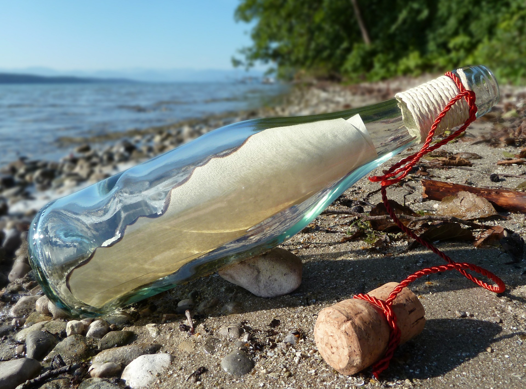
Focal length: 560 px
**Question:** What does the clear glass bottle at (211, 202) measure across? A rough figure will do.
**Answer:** about 7 centimetres

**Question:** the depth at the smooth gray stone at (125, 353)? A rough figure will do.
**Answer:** about 29 centimetres

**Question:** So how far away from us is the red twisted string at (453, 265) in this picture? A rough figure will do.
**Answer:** about 29 centimetres

